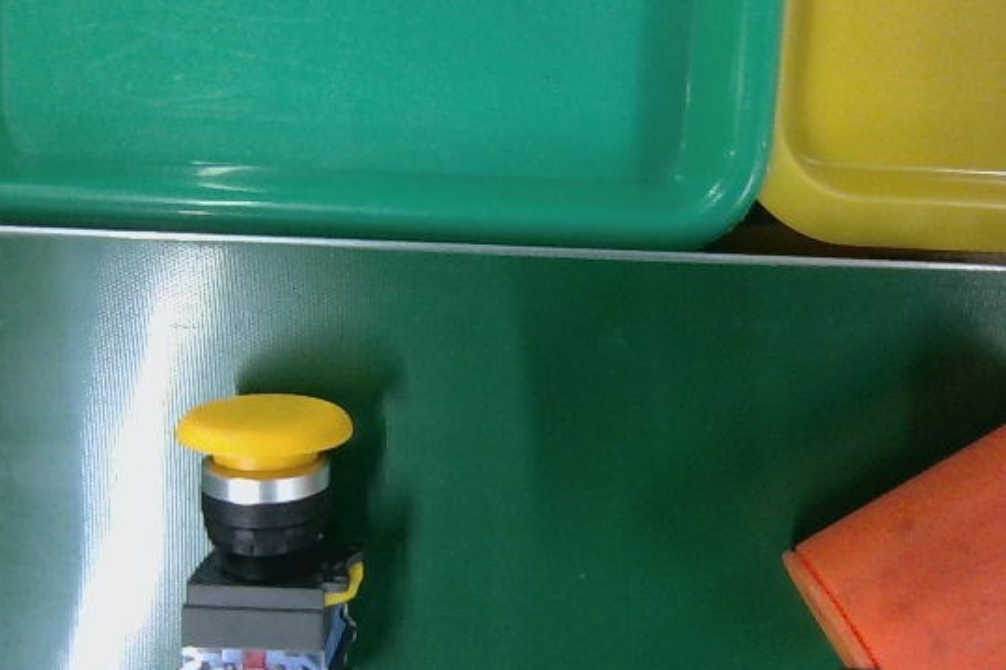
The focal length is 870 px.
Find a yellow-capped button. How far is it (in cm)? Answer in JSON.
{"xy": [260, 432], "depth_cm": 19.1}
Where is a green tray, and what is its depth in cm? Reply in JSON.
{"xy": [450, 86], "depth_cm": 26.1}
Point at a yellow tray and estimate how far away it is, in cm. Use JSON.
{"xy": [936, 109], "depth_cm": 26.3}
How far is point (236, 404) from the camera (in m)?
0.203
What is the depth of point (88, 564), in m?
0.220
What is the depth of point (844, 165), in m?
0.265
